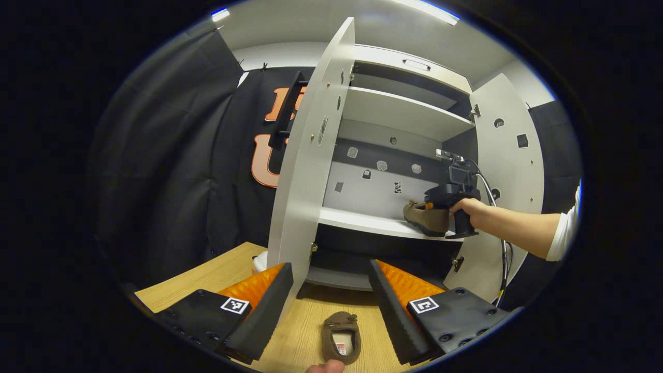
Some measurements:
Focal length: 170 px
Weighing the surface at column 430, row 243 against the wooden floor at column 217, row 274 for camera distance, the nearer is the wooden floor at column 217, row 274.
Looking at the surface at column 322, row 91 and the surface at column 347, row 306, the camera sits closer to the surface at column 322, row 91.
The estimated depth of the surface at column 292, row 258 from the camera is 21.9 cm.
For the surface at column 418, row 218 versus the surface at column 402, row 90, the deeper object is the surface at column 402, row 90.
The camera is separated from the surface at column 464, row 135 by 45.6 cm.
